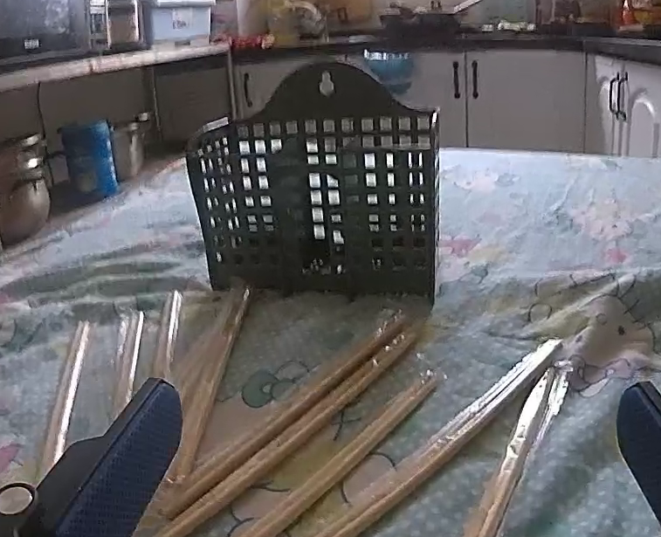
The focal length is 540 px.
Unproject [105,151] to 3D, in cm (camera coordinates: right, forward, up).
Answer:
(-57.2, 124.2, 28.3)

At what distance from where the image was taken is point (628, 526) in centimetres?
16.9

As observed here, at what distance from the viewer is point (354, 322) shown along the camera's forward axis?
348 millimetres

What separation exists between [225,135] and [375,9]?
2046 millimetres

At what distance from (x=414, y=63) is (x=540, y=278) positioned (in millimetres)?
1505

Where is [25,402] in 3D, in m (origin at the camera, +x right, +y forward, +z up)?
(-0.190, 0.285, -0.083)

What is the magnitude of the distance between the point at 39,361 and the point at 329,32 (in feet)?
6.951

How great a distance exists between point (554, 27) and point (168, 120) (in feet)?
5.082

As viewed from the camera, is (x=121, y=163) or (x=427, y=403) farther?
(x=121, y=163)

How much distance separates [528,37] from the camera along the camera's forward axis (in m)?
1.595

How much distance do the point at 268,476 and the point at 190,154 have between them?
0.766ft

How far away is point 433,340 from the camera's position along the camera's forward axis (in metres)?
0.317

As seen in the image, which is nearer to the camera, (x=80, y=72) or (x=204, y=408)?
(x=204, y=408)

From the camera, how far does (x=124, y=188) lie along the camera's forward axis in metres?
1.360

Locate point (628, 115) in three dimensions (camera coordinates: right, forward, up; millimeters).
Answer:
(729, 1140, 376)

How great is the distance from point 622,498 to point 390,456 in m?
0.104

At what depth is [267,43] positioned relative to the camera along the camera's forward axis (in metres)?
1.810

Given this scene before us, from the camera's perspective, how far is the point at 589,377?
26.1 centimetres

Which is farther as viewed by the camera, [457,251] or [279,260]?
[457,251]

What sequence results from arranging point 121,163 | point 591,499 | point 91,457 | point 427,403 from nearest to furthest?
point 91,457, point 591,499, point 427,403, point 121,163

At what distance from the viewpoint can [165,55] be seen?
144.0 centimetres

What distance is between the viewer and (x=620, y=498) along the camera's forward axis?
183 mm

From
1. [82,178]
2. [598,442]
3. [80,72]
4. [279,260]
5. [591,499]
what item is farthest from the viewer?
[82,178]
